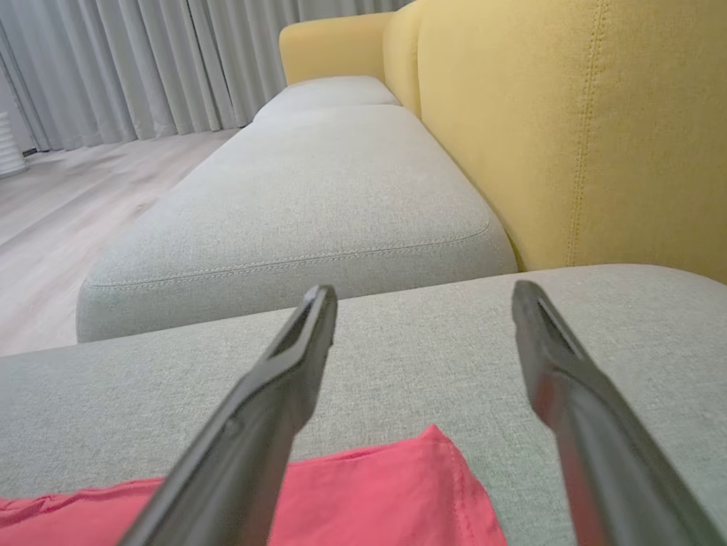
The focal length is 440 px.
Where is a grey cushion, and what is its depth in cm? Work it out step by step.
Position in the image: (333, 201)
Endpoints: (117, 239), (467, 182)
Apparent span = sqrt((467 - 117)^2 + (239 - 182)^2) = 355 px
True span: about 49.8 cm
Depth = focal length * true span / apparent span = 440 * 49.8 / 355 = 61.7 cm
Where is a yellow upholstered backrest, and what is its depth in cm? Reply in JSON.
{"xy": [628, 50], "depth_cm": 39.9}
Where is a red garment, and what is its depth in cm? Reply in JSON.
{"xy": [392, 494], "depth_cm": 17.5}
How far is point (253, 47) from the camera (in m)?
3.13
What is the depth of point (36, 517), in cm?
18.1
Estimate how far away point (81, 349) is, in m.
0.33
